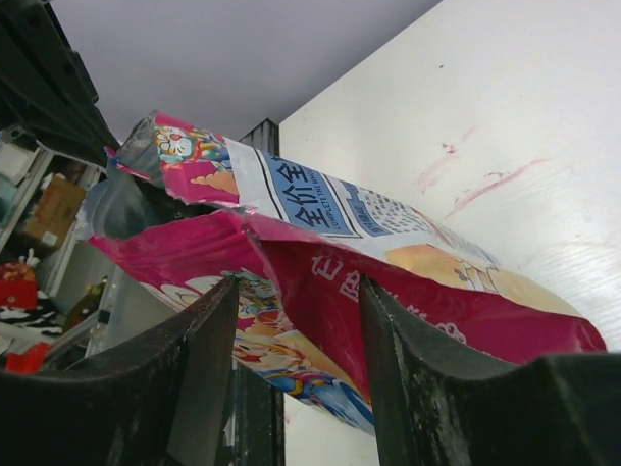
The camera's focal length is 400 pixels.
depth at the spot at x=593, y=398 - 0.032 m
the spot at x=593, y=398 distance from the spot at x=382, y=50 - 0.748 m
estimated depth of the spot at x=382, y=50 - 0.694 m
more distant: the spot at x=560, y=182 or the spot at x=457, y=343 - the spot at x=560, y=182
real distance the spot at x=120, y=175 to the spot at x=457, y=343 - 0.171 m
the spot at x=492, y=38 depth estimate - 0.533 m
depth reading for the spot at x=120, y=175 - 0.193 m
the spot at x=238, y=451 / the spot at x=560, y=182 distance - 0.471 m
